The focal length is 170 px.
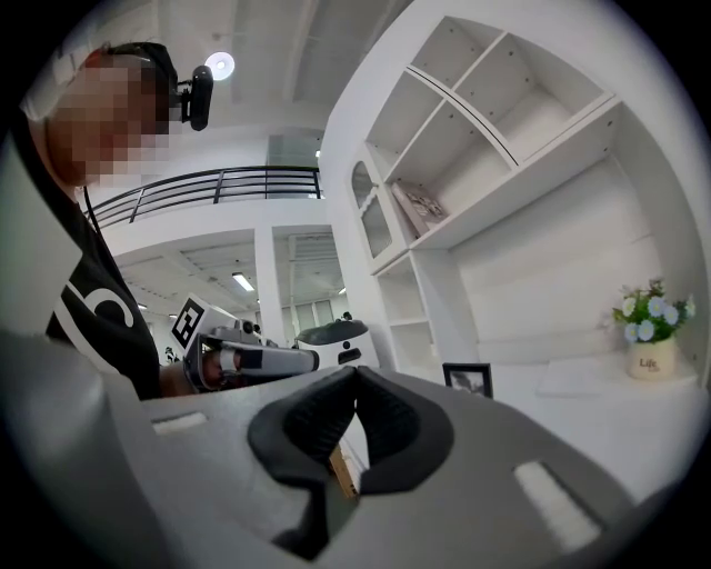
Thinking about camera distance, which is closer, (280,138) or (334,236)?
(334,236)

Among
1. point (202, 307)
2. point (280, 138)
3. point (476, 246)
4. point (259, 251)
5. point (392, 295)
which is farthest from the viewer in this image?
point (280, 138)

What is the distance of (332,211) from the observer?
2.082 meters

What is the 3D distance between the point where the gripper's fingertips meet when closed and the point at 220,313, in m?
0.177

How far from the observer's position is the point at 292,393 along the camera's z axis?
0.225ft

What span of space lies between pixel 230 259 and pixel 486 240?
331.7cm

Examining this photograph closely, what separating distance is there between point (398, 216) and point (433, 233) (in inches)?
7.32

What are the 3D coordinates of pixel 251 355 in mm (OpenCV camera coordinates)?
(-105, 71, 143)

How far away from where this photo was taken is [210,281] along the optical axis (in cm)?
287.8

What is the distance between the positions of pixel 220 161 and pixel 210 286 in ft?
8.449

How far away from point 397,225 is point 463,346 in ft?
1.782

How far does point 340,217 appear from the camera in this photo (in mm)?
1874

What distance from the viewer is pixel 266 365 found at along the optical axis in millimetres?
142

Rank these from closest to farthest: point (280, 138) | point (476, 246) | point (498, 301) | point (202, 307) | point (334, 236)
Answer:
point (202, 307) → point (498, 301) → point (476, 246) → point (334, 236) → point (280, 138)

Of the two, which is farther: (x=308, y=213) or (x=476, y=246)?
(x=308, y=213)

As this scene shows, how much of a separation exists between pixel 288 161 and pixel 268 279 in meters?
2.818

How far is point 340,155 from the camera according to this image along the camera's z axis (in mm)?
1662

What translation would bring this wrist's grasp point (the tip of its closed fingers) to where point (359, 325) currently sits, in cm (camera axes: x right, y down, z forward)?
(2.5, 25.5, 111.4)

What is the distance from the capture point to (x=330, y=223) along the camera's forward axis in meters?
2.219

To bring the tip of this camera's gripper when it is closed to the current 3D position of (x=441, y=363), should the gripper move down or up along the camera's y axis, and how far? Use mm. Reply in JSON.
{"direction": "down", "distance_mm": 223}

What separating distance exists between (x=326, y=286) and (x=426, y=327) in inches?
130.56

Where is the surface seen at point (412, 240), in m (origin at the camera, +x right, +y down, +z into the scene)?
(0.213, -0.165, 0.611)

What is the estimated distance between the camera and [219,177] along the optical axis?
184.4 centimetres

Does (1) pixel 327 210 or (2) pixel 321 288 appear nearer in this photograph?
(1) pixel 327 210

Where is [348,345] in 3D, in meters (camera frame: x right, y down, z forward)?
(-0.058, 0.412, 1.083)

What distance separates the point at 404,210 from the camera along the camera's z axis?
606mm

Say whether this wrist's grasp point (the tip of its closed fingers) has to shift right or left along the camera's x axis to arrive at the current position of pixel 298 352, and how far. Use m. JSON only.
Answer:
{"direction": "left", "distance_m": 0.051}
